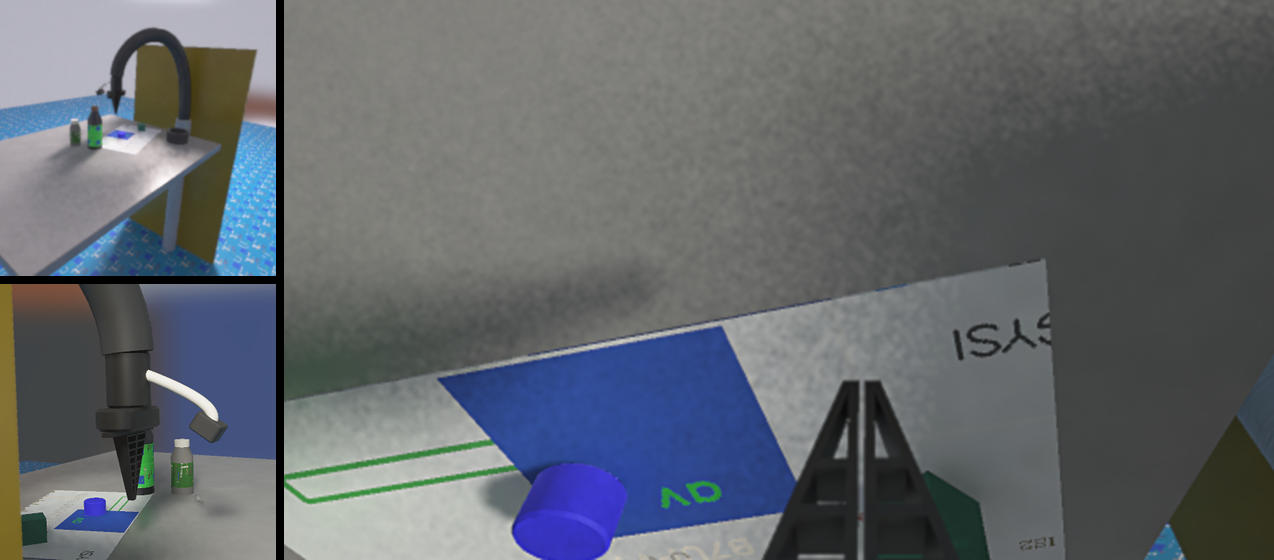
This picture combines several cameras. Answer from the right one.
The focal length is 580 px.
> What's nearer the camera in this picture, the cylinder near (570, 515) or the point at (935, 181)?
point at (935, 181)
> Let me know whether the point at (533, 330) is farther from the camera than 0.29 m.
no
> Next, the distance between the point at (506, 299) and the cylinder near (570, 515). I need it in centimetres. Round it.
9
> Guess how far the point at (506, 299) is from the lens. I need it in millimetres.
212
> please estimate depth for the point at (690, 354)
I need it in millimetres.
218
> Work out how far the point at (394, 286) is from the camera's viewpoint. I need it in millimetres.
213
